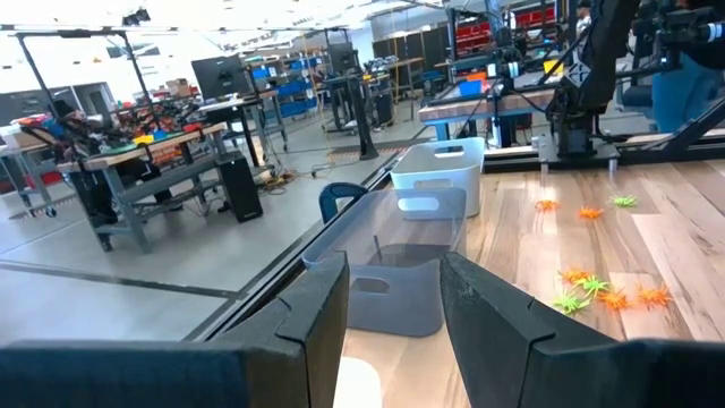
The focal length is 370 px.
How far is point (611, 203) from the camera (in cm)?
51.7
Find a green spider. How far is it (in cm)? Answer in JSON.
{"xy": [568, 302], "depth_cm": 35.0}
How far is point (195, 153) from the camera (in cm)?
358.5
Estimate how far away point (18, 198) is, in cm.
463.3
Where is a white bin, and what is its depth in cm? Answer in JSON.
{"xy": [438, 173], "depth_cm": 54.0}
